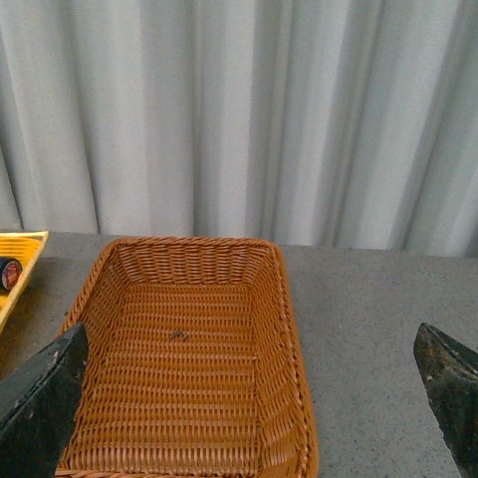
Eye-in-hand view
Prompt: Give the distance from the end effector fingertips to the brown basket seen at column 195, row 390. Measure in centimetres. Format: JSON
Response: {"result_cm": 33.3}

